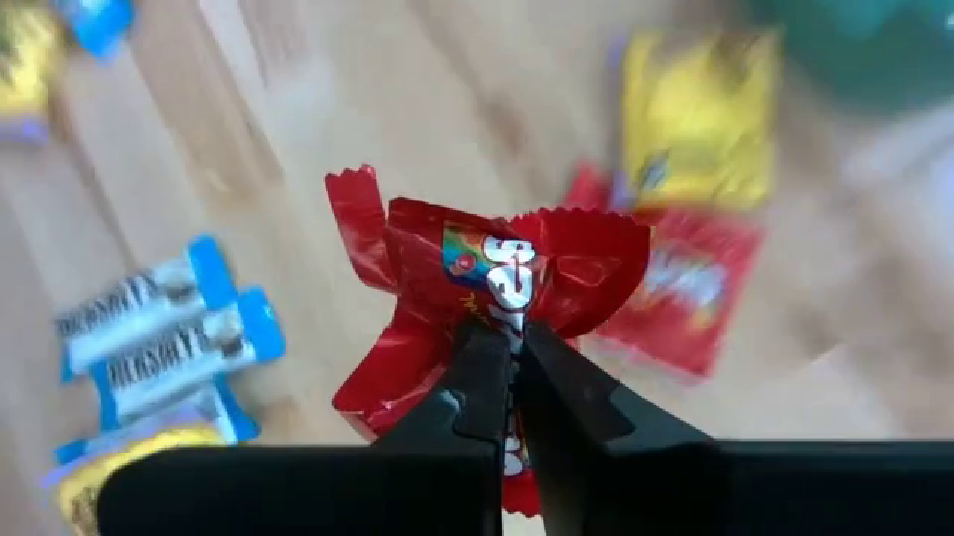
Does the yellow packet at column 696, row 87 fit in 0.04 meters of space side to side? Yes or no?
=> No.
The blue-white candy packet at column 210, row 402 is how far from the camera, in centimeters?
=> 21.5 centimeters.
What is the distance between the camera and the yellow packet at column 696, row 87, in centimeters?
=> 20.3 centimeters.
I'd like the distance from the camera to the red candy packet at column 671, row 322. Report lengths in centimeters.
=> 20.6 centimeters.
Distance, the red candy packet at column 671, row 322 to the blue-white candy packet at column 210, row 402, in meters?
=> 0.205 meters.
